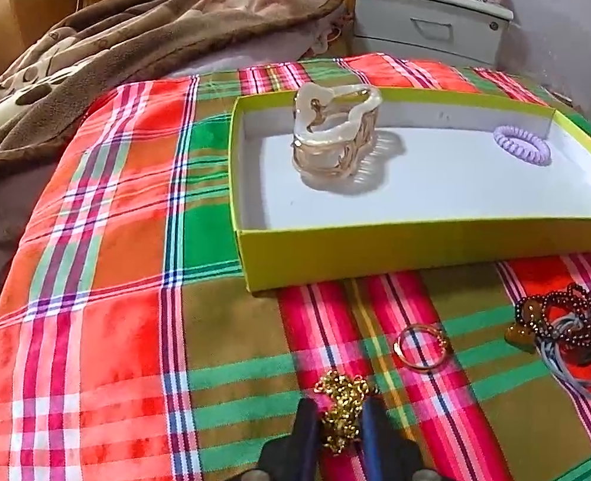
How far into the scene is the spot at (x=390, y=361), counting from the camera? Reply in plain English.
It's roughly 134 millimetres from the lens.
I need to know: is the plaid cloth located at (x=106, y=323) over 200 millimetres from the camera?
No.
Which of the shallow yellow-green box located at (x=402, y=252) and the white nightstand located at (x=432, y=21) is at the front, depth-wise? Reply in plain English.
Going with the shallow yellow-green box.
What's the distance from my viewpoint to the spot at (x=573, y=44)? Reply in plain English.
It's about 901 millimetres away.
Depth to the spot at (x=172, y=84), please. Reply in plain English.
Around 351 millimetres.
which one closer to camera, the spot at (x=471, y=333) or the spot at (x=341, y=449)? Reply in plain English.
The spot at (x=341, y=449) is nearer the lens.
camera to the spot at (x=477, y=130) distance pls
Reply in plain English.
The depth is 270 millimetres.
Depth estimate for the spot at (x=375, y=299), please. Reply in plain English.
155 millimetres.
